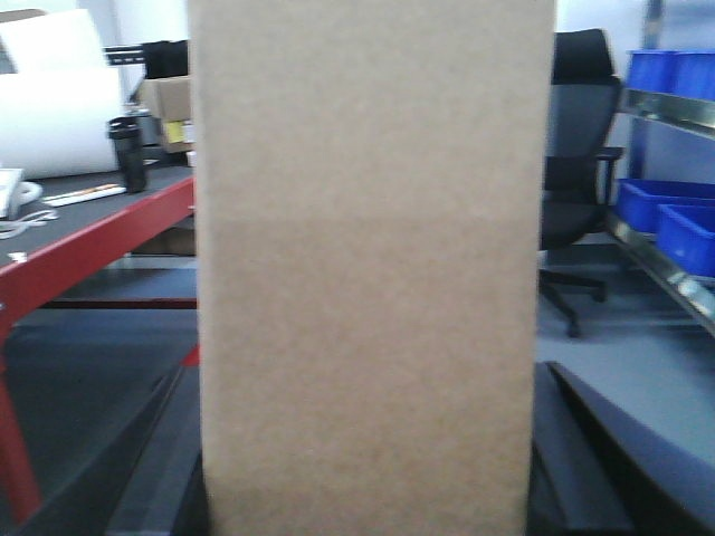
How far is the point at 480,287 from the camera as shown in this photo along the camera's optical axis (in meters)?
0.077

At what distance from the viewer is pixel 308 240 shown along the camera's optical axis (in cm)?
7.3

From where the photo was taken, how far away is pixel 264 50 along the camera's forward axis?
0.072 metres

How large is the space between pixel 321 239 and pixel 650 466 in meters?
0.050

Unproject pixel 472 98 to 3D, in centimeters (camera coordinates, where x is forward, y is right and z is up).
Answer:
(7.3, 1.5, 2.0)

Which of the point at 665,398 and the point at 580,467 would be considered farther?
the point at 665,398

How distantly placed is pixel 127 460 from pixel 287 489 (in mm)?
23

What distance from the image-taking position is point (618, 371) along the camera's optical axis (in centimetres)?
196.9

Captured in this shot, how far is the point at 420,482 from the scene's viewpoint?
0.268 feet

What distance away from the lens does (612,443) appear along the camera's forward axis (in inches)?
3.00

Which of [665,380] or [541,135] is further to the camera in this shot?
[665,380]

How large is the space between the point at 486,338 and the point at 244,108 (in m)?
0.046

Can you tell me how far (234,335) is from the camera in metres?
0.077

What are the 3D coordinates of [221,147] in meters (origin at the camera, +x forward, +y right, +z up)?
(0.073, -0.018, 0.013)

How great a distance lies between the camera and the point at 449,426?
3.17 inches

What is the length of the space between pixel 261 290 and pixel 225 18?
0.037 meters

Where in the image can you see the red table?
(102,239)

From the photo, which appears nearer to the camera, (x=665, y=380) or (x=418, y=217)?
(x=418, y=217)
